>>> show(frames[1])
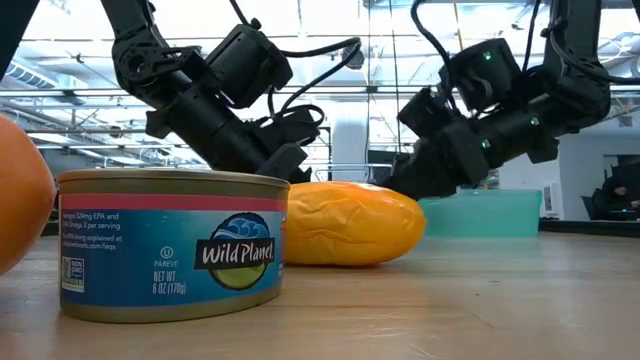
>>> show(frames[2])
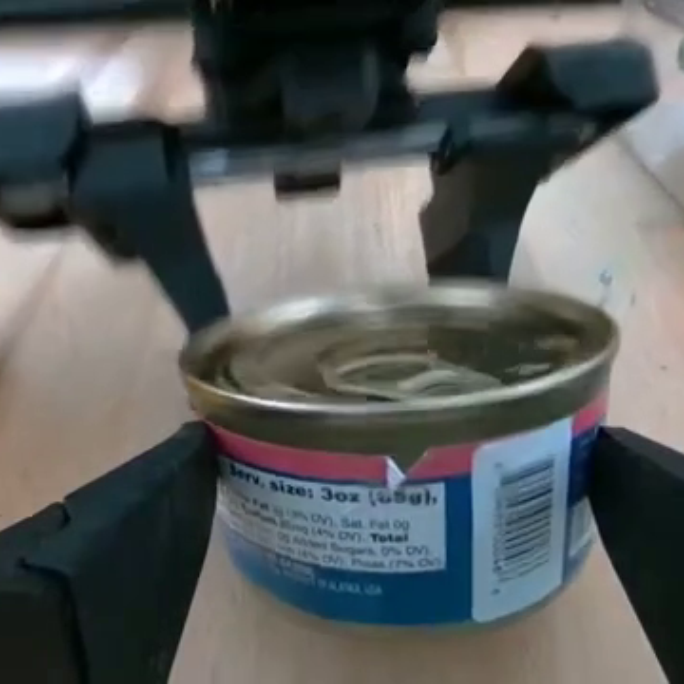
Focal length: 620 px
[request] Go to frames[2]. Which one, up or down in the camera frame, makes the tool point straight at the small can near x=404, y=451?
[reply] up
